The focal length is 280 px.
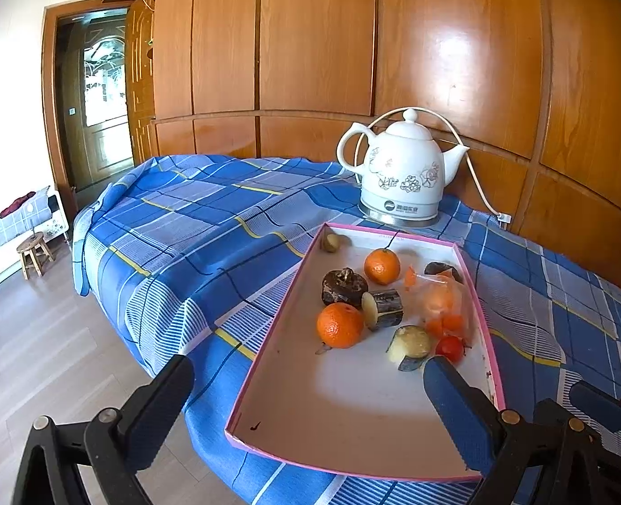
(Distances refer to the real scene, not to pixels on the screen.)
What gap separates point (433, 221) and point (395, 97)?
315 millimetres

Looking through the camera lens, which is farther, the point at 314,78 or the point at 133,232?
the point at 314,78

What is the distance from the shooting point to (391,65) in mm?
508

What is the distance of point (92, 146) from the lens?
2.779 metres

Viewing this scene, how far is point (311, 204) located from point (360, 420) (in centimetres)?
39.3

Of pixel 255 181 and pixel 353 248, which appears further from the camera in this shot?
pixel 255 181

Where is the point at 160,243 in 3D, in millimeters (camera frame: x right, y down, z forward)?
(-231, -17, 383)

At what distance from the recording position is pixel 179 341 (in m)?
0.226

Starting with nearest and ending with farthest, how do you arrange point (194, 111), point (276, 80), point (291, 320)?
point (291, 320)
point (276, 80)
point (194, 111)

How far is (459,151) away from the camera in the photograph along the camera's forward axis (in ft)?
1.348

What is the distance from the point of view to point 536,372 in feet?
0.628

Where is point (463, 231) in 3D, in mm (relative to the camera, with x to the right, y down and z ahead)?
(280, -43, 450)

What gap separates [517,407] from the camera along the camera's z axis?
162 mm

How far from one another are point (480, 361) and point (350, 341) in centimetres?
12.4

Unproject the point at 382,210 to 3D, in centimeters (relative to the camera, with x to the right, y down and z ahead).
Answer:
(12.2, -7.3, 45.8)

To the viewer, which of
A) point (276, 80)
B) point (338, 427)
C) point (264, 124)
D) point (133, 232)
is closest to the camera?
point (338, 427)

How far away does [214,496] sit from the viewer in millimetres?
458

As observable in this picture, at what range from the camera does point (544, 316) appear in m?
0.264

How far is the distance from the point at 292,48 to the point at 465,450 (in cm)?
84.3

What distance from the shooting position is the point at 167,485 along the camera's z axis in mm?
454

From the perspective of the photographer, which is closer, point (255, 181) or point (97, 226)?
point (97, 226)

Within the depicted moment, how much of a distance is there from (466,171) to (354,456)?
0.586 meters

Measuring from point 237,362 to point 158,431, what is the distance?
0.515 ft
